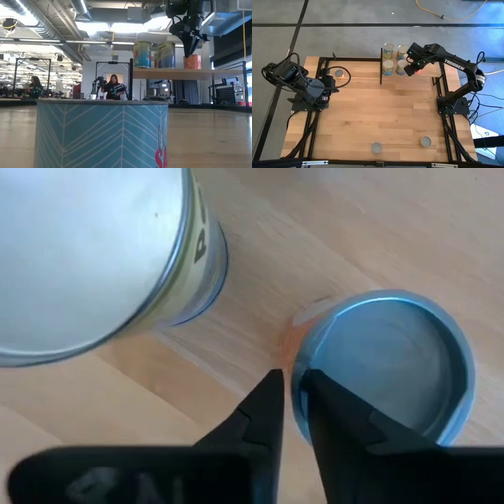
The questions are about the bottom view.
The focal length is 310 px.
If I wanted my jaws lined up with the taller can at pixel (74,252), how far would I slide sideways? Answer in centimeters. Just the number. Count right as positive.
-5.0
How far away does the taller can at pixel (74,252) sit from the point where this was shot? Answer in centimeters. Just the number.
6.1
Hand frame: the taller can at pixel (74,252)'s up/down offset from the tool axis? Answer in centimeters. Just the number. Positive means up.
+5.0
